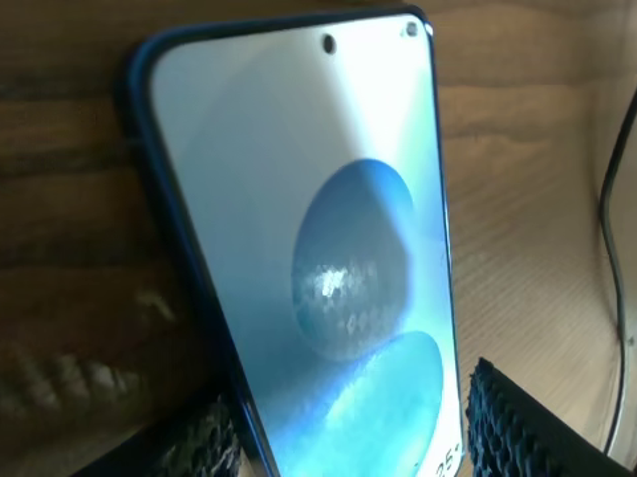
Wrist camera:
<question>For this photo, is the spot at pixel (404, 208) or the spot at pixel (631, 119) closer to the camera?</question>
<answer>the spot at pixel (404, 208)</answer>
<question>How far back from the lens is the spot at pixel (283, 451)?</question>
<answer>about 91mm</answer>
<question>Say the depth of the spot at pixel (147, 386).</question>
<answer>about 88mm</answer>
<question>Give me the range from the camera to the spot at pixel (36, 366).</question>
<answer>about 76mm</answer>
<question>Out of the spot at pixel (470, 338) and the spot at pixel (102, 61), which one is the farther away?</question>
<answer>the spot at pixel (470, 338)</answer>
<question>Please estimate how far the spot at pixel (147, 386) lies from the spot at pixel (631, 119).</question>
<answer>about 238mm</answer>
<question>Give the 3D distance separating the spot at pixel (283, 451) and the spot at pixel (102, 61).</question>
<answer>about 81mm</answer>
